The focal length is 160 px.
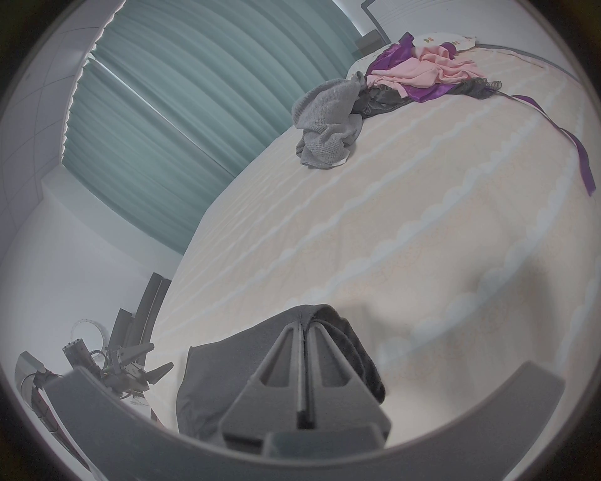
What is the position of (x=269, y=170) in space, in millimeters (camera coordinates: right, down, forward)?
(-111, -258, 562)

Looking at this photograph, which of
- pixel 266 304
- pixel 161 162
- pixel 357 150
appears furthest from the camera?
pixel 161 162

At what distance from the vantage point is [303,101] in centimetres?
28.1

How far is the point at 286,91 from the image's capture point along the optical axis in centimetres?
102.1

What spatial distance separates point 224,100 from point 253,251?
1.464 metres

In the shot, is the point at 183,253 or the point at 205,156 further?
the point at 183,253

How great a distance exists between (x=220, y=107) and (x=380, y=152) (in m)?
1.498

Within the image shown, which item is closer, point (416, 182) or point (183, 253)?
point (416, 182)

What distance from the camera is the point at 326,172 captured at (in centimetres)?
27.5

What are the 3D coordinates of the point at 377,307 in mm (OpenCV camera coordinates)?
(61, 52, 113)

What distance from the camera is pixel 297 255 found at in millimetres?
206

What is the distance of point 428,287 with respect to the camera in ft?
0.313

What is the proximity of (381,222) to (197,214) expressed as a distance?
211.8cm

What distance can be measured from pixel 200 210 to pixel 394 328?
2110mm

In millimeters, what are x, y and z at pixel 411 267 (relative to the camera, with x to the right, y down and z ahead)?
(88, 21, 111)

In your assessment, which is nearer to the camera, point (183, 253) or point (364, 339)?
point (364, 339)

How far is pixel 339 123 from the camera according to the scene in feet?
0.838

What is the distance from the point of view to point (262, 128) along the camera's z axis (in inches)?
47.96

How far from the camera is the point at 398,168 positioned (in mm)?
172

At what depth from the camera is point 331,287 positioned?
0.495 feet

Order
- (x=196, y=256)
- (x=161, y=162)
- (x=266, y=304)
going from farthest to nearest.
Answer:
(x=161, y=162)
(x=196, y=256)
(x=266, y=304)

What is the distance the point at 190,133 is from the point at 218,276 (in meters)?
1.533

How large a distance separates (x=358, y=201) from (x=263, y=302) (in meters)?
0.173
